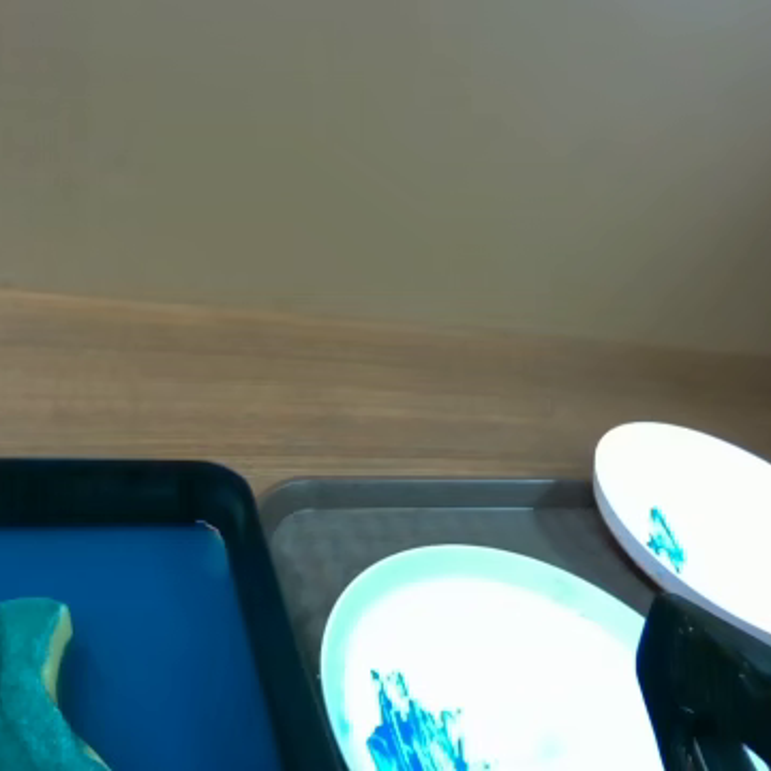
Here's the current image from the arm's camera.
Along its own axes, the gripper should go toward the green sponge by 9.3 cm to the left and 12.9 cm down.
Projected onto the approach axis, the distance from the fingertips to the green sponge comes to 8.3 cm.
